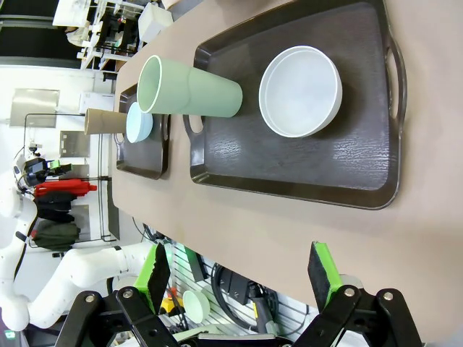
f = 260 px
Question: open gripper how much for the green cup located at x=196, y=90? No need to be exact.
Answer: About 0.07 meters across.

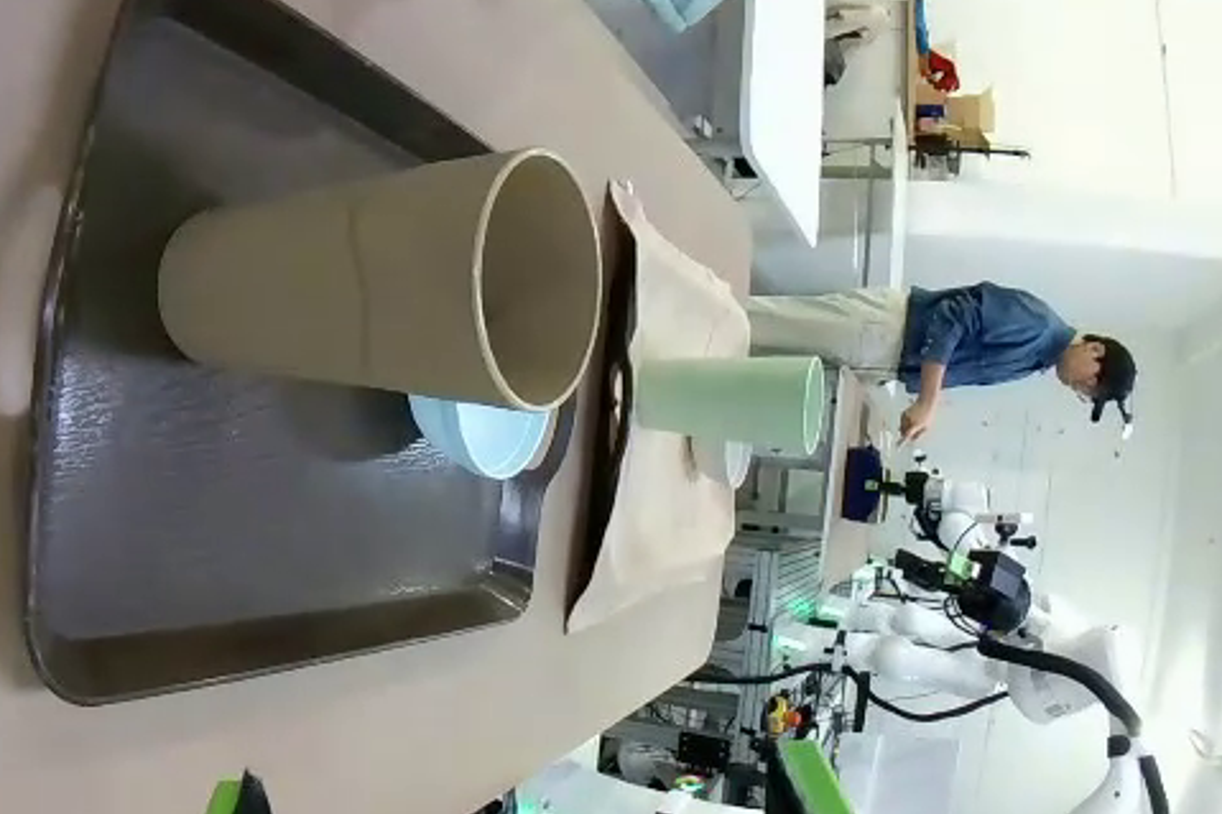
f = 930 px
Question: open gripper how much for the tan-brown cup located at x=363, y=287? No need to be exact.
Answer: About 0.07 meters across.

